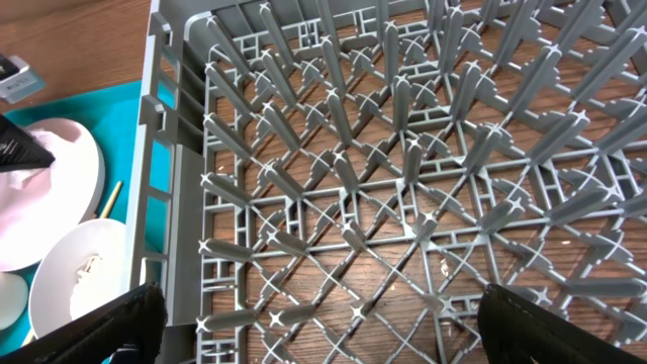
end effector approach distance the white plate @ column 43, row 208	26 centimetres
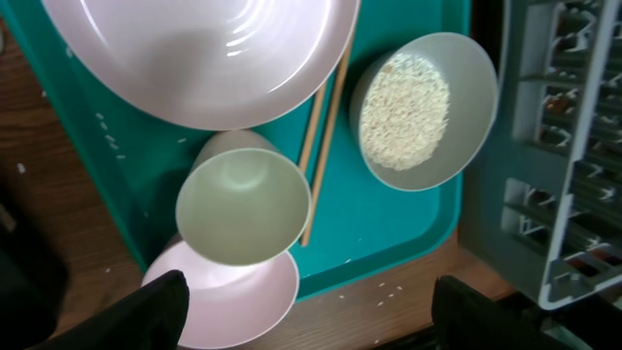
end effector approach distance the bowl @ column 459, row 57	19 centimetres
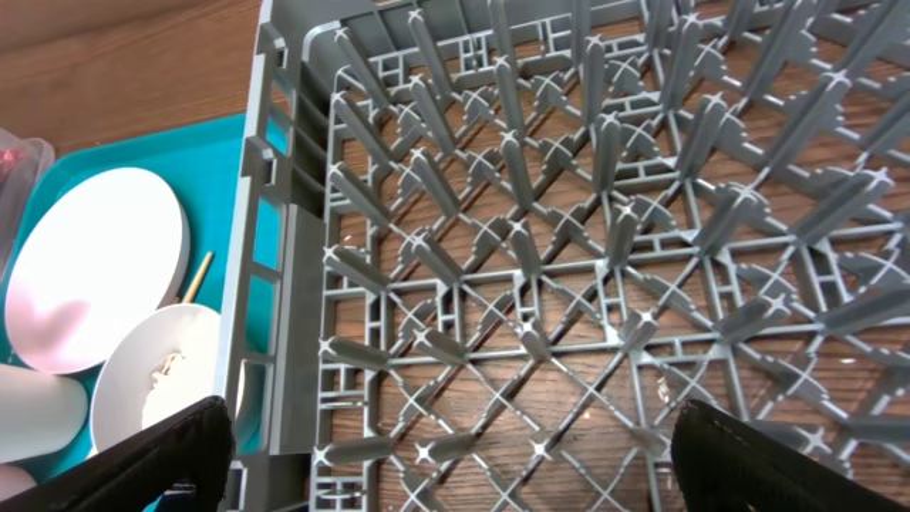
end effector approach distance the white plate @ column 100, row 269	29 centimetres
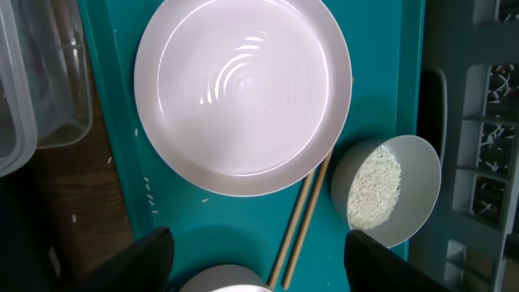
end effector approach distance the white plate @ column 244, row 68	16 centimetres
